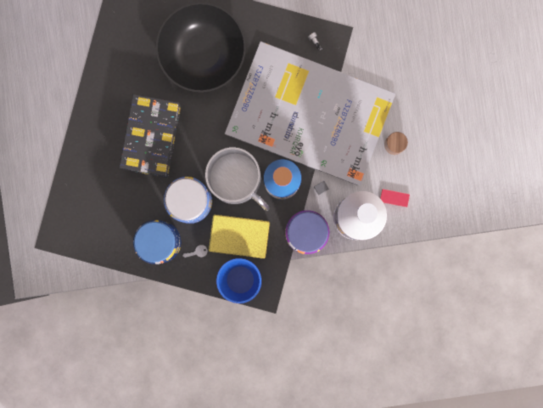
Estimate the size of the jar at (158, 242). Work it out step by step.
True span ≈ 7.7 cm
Edge pixels: (133, 242), (180, 242)
Span in the image = 180 − 133 = 47 px
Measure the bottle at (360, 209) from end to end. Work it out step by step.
True span ≈ 7.4 cm
Edge pixels: (360, 191), (360, 239)
Span in the image = 239 − 191 = 48 px
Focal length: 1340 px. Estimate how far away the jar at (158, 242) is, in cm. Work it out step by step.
Depth = focal length × true span ÷ span in the image = 1340 × 7.7 ÷ 47 = 219.5 cm
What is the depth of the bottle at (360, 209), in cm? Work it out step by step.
Depth = focal length × true span ÷ span in the image = 1340 × 7.4 ÷ 48 = 206.6 cm
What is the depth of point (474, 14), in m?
2.310
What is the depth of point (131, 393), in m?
2.933
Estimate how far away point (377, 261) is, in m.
2.941
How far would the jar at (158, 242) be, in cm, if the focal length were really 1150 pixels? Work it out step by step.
Depth = focal length × true span ÷ span in the image = 1150 × 7.7 ÷ 47 = 188.4 cm
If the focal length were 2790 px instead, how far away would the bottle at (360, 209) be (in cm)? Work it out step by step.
Depth = focal length × true span ÷ span in the image = 2790 × 7.4 ÷ 48 = 430.1 cm
